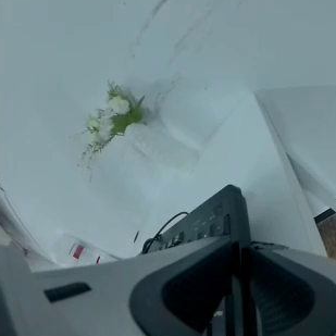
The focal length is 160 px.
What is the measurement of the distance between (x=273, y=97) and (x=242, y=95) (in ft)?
0.27

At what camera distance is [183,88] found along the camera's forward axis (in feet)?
1.35

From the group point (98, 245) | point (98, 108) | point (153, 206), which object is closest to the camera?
point (98, 108)

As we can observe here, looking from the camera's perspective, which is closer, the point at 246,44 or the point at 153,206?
the point at 246,44

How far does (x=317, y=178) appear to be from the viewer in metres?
0.43

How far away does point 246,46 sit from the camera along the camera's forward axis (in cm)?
28.8

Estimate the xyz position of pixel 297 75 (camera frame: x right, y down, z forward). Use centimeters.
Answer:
(28.9, -23.0, 27.2)

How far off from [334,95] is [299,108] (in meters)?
0.11

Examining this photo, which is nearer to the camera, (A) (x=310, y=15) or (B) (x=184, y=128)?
(A) (x=310, y=15)

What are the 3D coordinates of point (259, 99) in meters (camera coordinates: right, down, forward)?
(0.206, -0.168, 0.329)

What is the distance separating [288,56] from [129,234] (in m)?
1.21

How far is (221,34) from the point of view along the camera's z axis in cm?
29.5

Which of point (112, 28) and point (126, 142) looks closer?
point (112, 28)

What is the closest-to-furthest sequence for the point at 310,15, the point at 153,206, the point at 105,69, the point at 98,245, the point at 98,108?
the point at 310,15 → the point at 105,69 → the point at 98,108 → the point at 153,206 → the point at 98,245

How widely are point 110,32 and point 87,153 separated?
1.451 ft

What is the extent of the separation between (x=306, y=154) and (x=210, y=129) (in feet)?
1.06

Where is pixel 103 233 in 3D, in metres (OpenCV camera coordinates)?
(-0.490, 0.466, 1.246)

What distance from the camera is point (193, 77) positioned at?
0.38 meters

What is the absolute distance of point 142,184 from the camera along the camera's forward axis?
70.8 centimetres

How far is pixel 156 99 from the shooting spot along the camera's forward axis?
456 mm

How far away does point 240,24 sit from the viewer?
26.5cm

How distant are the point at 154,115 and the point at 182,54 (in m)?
0.19

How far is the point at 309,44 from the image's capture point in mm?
217
